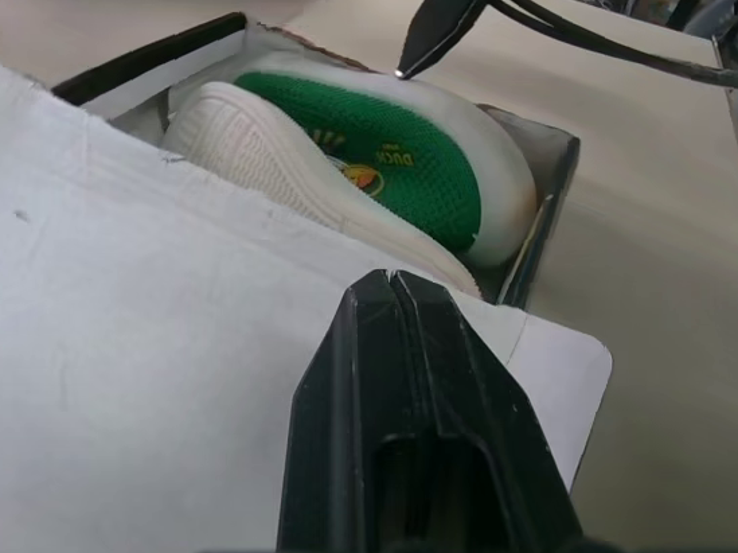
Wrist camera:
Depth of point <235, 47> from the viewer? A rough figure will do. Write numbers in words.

Two hundred thirty-one millimetres.

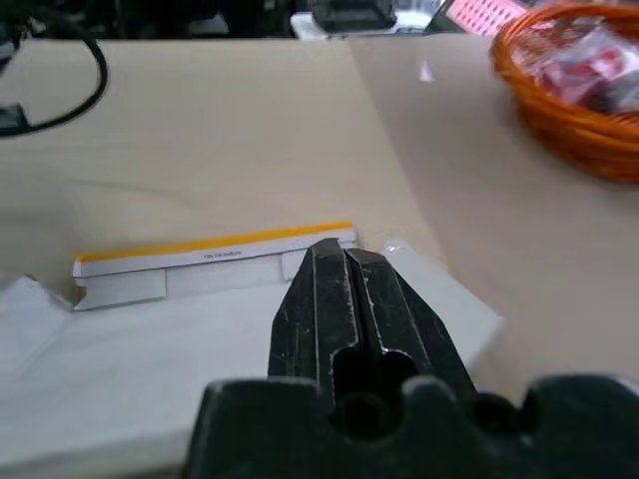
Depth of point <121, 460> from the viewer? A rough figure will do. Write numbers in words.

One hundred fifty-seven millimetres.

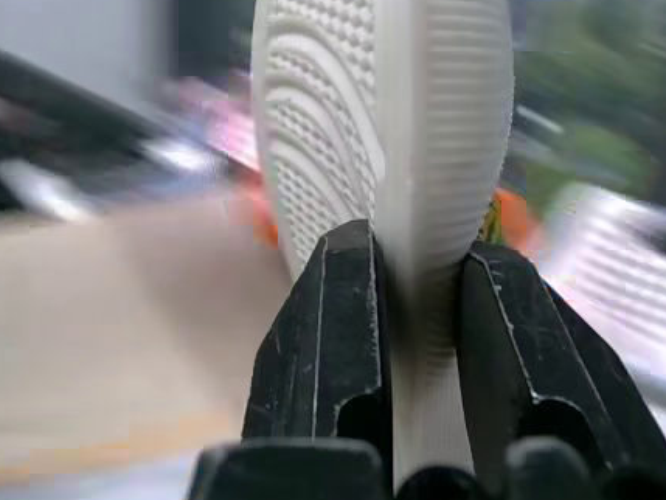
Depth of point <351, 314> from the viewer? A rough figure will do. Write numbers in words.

Seventy millimetres.

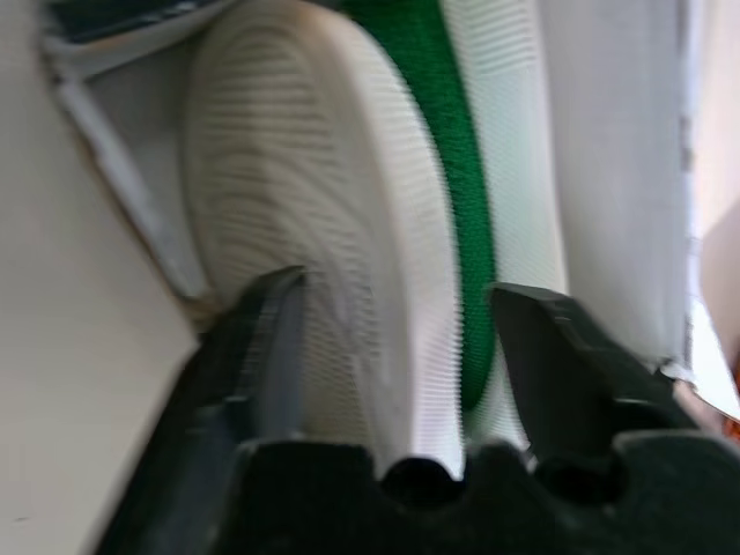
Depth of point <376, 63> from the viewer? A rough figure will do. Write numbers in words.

Seventy-nine millimetres.

